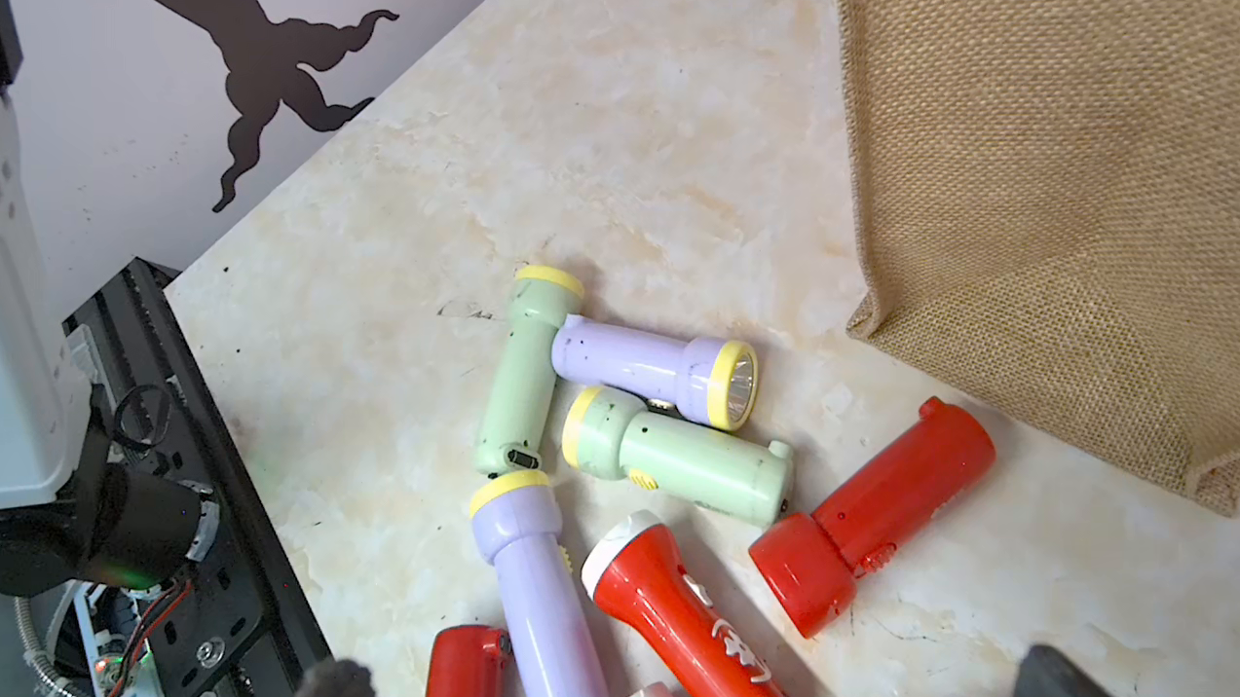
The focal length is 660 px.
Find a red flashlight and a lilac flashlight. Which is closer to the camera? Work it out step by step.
Red flashlight: at (824, 548), depth ≈ 29.3 cm
Lilac flashlight: at (700, 378), depth ≈ 34.6 cm
Comparison: 29.3 < 34.6
Closer: red flashlight
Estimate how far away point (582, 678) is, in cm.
30.7
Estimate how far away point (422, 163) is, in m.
0.560
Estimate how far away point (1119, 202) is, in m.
0.232
